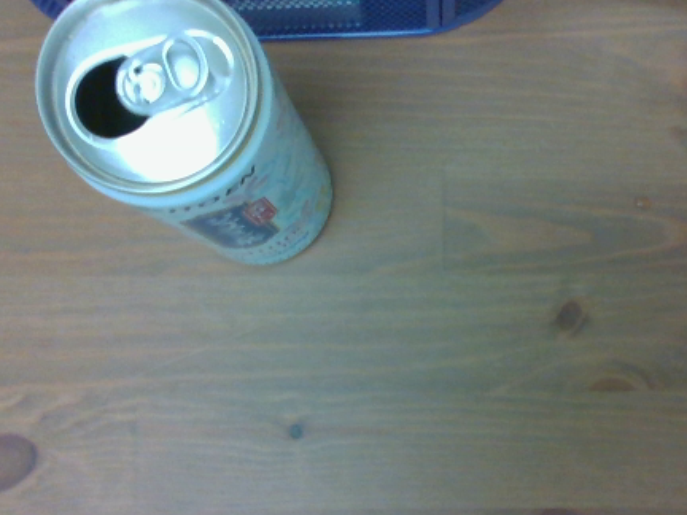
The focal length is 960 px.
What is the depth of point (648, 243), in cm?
38.0
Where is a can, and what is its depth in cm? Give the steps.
Position in the image: (163, 104)
Edges: (87, 181), (276, 76)
Apparent size = sqrt((276 - 87)**2 + (181 - 76)**2) = 216 px
Physical size ~ 5.3 cm
Depth = focal length * physical size / apparent size = 960 * 5.3 / 216 = 23.6 cm
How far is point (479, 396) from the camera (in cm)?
37.7
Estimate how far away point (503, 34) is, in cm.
38.4
